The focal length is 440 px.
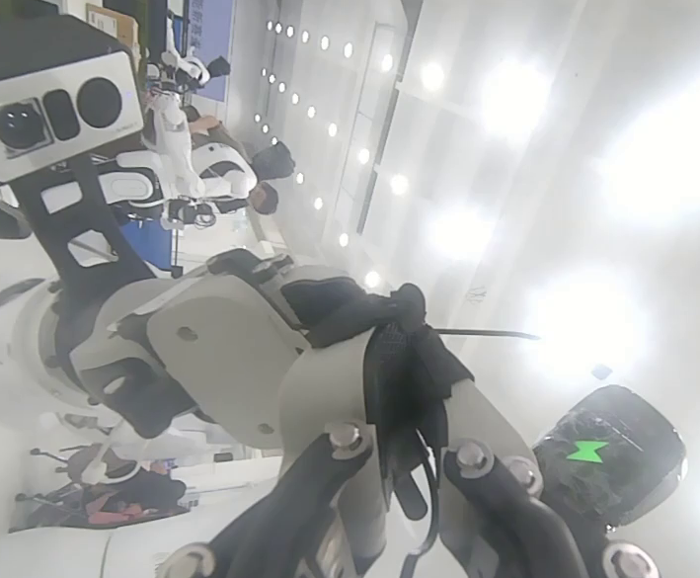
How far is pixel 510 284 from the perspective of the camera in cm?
464.9

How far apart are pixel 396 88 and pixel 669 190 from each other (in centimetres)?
380.4

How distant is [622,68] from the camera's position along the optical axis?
414.6 cm

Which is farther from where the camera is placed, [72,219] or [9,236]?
[9,236]

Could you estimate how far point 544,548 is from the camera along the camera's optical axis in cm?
6.4

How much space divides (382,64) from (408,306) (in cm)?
705.5

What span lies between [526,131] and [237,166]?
11.681 feet

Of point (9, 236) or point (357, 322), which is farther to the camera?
point (9, 236)

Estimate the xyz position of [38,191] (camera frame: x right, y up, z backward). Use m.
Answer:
(-0.123, 0.036, -0.209)

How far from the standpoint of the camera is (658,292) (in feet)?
11.716

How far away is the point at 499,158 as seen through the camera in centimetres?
503.1

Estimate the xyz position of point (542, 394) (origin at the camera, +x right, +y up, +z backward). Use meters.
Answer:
(2.005, -1.101, -4.173)

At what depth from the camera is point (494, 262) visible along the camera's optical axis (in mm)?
4845

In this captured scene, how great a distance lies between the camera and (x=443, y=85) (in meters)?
5.733

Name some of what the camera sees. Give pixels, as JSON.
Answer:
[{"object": "zip tie", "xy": [487, 334]}]

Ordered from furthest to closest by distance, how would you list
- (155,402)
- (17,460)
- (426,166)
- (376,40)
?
1. (376,40)
2. (426,166)
3. (17,460)
4. (155,402)

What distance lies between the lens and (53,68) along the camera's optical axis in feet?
0.566

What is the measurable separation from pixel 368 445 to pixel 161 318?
103mm
